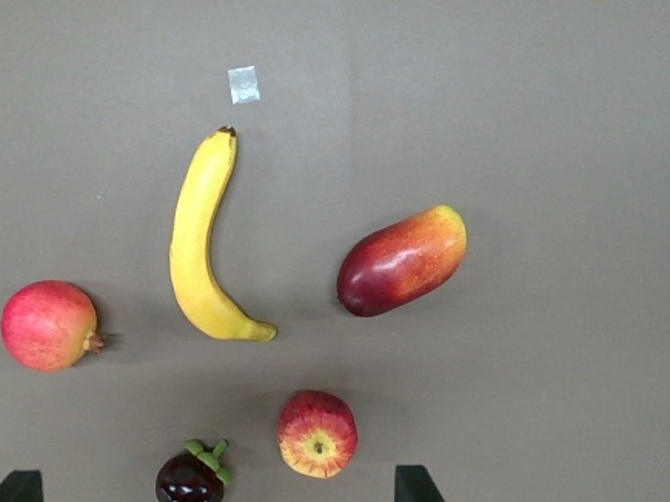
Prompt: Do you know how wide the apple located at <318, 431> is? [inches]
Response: Somewhere near 2.6 in.

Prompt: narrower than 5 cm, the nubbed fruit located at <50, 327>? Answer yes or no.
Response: no

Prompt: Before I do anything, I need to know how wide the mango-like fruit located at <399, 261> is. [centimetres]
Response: Roughly 6.1 cm.

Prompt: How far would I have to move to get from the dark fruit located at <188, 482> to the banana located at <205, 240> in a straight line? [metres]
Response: They're about 0.210 m apart.

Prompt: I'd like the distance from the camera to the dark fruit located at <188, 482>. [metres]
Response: Somewhere near 0.515 m.

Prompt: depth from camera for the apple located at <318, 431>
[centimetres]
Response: Approximately 49.9 cm.

